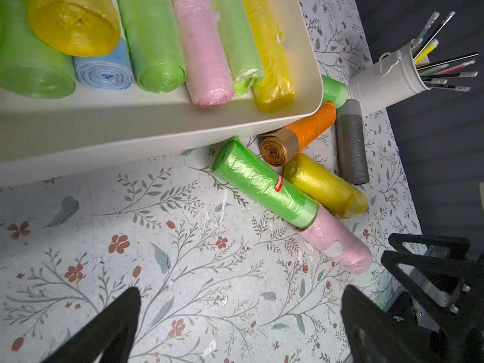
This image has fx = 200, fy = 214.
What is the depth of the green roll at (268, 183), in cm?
22.9
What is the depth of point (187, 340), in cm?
20.4
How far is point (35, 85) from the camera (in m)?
0.151
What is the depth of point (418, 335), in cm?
29.1
